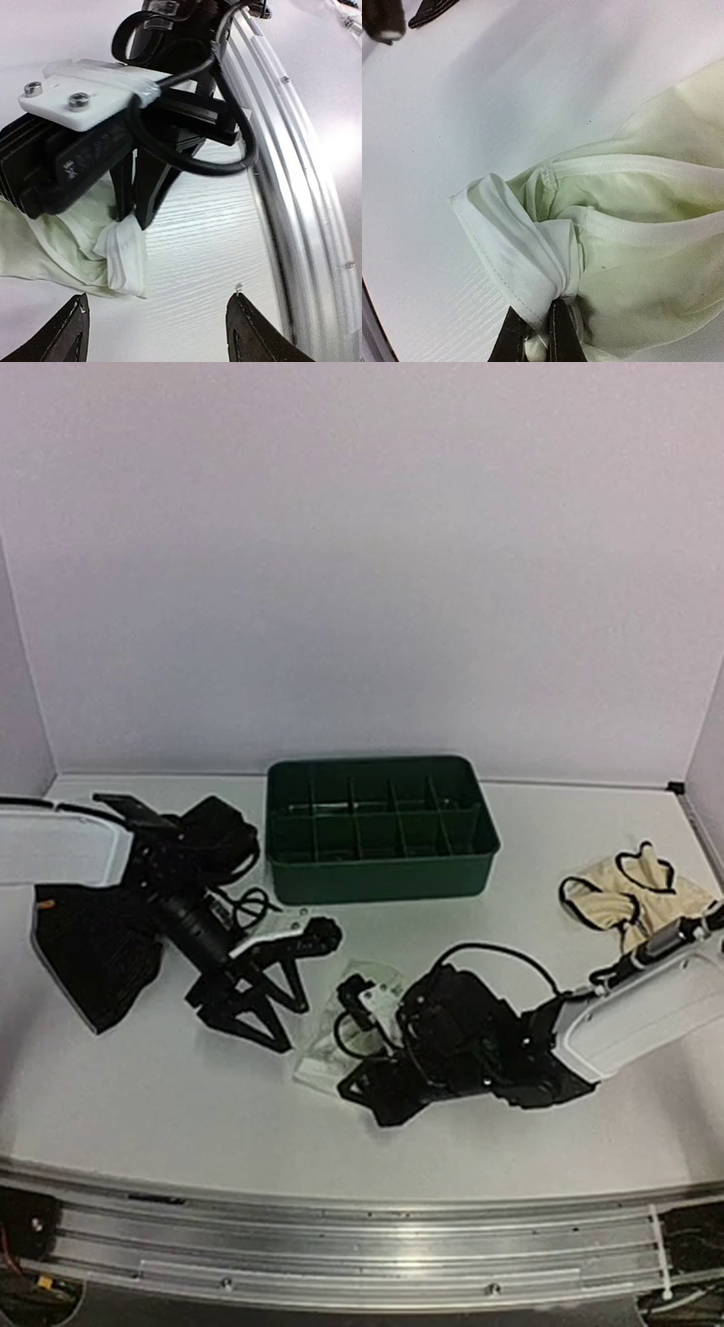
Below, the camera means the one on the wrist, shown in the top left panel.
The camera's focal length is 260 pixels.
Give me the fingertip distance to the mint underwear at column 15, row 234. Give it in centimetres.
14.0
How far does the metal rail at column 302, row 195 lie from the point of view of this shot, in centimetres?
24.3
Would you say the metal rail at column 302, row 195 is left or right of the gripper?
right
